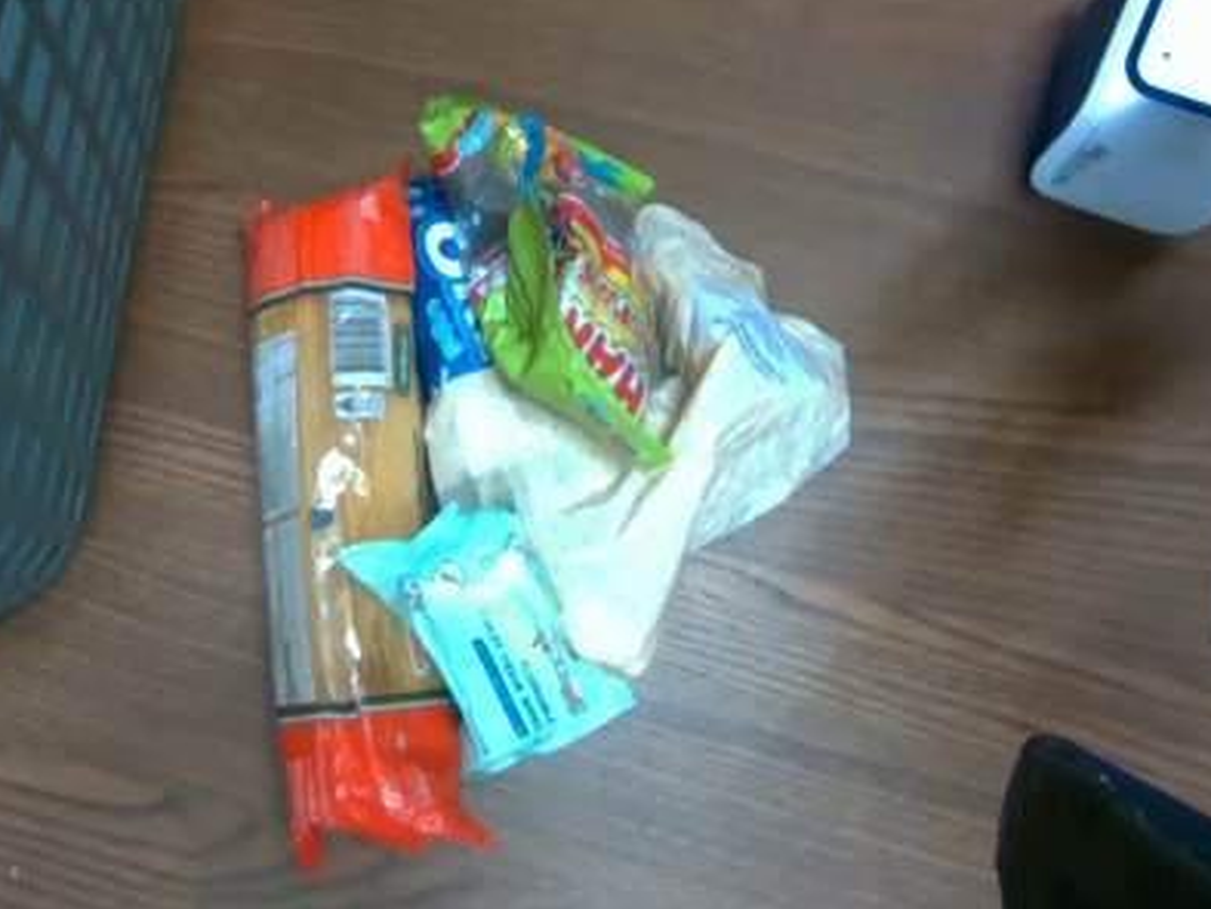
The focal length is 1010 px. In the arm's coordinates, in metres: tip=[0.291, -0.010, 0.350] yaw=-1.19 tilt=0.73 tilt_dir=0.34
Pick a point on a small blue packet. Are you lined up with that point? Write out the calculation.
Small blue packet: pixel (463, 577)
Going straight down, the gripper lands at: (422, 730)
Offset right in the picture ≈ 0.015 m
Offset up in the picture ≈ 0.058 m
Picture right, in the arm's axes = (cos(yaw), sin(yaw)) = (cos(-1.19), sin(-1.19)) = (0.372, -0.928)
Picture up, in the arm's axes = (-sin(yaw), cos(yaw)) = (0.928, 0.372)
Move = offset right * picture right + offset up * picture up = 0.015 * (0.372, -0.928) + 0.058 * (0.928, 0.372) = (0.059, 0.008) m
Goal = tip + move = (0.291, -0.010) + (0.059, 0.008) = (0.350, -0.002) m
Length of the move = sqrt(0.059^2 + 0.008^2) = 0.060 m
Lined up (within 0.02 m)? 0.060 >= 0.02, so no
